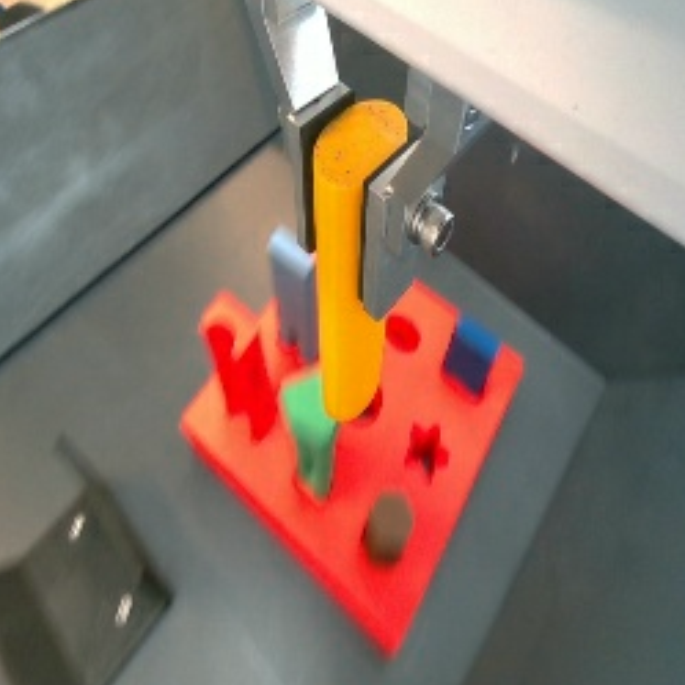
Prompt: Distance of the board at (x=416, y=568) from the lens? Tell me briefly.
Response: 33.3 centimeters.

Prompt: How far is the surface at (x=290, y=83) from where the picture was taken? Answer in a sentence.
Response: That's 12.2 centimeters.

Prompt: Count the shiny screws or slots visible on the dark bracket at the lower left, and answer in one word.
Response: Two

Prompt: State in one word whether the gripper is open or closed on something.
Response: Closed

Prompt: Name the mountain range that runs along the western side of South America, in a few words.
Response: The Andes

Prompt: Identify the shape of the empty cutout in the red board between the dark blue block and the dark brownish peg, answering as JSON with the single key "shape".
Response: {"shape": "star"}

